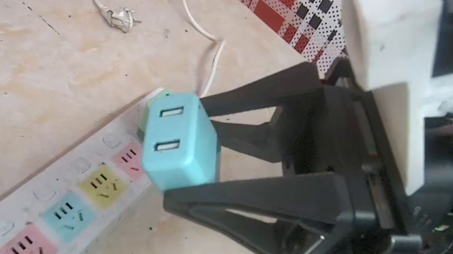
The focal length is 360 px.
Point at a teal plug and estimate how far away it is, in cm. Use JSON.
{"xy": [178, 149], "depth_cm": 15.8}
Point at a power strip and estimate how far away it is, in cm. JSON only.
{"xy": [6, 224], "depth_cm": 29.7}
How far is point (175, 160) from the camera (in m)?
0.16
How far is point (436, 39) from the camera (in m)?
0.10
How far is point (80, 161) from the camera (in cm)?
35.2
